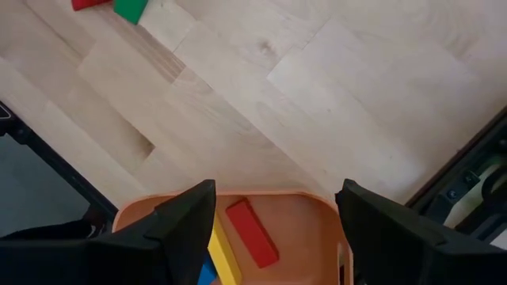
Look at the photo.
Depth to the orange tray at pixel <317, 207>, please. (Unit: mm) 282 mm
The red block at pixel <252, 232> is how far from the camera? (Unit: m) 0.279 m
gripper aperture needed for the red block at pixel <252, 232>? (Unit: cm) 2.8 cm
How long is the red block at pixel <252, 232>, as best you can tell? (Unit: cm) 7.9 cm
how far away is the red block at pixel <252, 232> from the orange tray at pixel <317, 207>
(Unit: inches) 3.0 in
